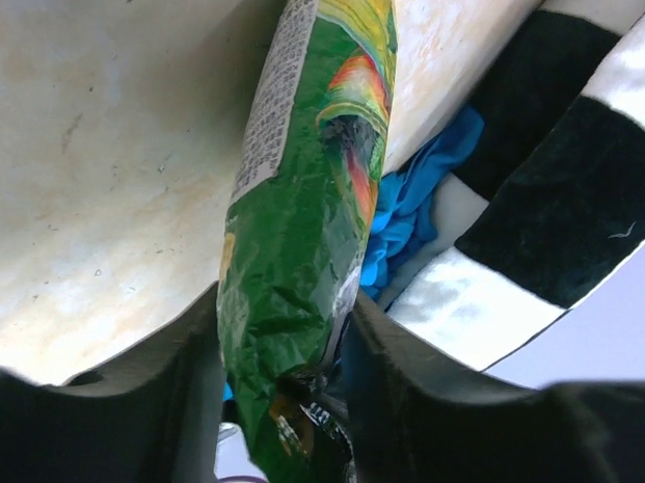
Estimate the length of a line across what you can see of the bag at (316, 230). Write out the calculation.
True span ≈ 3.2 cm
Endpoints: (225, 220), (368, 237)
Span in pixels = sqrt((368 - 225)^2 + (237 - 220)^2) = 144 px
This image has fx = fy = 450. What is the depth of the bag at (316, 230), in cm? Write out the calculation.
Distance = focal length * true span / span in pixels = 450 * 3.2 / 144 = 10.0 cm
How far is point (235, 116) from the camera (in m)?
0.162
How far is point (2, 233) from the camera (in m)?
0.116
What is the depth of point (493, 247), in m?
0.367
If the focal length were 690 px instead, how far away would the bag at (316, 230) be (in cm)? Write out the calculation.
Distance = focal length * true span / span in pixels = 690 * 3.2 / 144 = 15.3 cm
